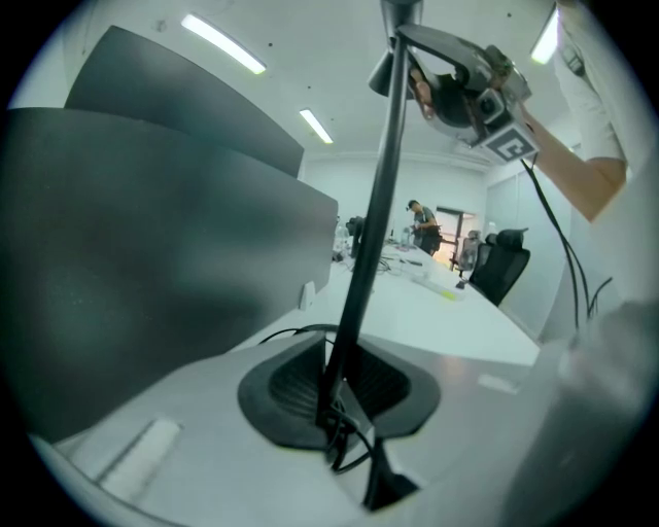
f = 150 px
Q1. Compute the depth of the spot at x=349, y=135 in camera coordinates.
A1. 3.49 m

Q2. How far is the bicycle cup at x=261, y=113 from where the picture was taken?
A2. not found

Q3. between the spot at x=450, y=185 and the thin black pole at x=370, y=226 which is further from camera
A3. the spot at x=450, y=185

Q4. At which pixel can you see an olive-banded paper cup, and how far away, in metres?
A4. no olive-banded paper cup visible

